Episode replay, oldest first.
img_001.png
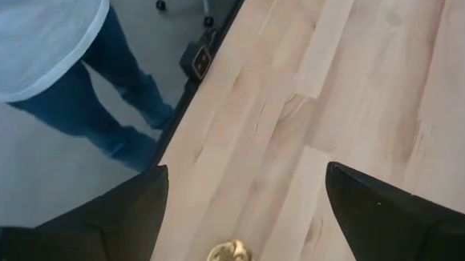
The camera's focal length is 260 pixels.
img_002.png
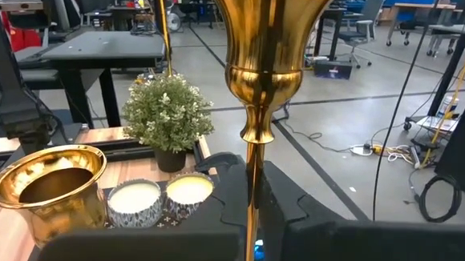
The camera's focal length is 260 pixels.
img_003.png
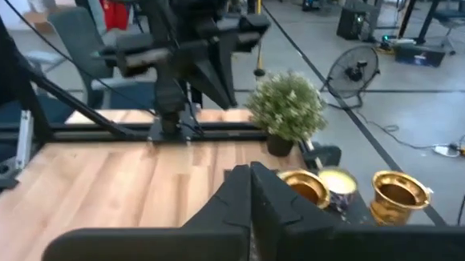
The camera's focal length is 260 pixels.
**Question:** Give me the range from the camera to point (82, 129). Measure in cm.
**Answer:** 75.9

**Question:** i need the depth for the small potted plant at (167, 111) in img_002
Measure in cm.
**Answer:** 50.2

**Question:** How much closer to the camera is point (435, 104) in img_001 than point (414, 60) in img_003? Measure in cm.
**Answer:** 332.9

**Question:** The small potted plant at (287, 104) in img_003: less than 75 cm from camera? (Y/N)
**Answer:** Y.

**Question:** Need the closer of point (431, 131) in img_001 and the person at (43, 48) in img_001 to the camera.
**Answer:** point (431, 131) in img_001

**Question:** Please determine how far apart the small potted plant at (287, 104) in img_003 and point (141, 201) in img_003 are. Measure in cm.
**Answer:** 38.9

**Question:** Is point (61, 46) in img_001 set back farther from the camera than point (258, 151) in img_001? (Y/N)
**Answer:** Y.

